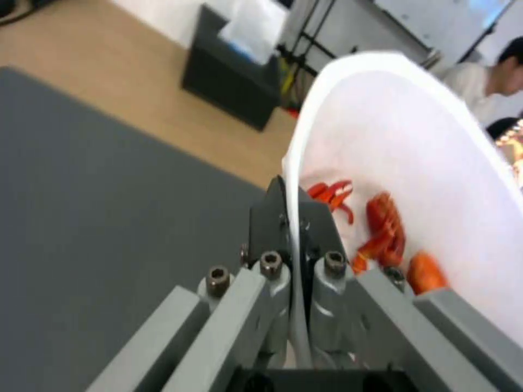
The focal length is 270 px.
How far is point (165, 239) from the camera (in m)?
0.402
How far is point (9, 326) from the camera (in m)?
0.271
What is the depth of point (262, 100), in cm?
58.5
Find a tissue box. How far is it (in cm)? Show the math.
Position in the image: (220, 75)
Endpoints: (192, 45), (279, 94)
Apparent span = sqrt((279 - 192)^2 + (94 - 45)^2) = 100 px
Real span ≈ 19.5 cm
Depth = focal length * real span / apparent span = 270 * 19.5 / 100 = 52.6 cm
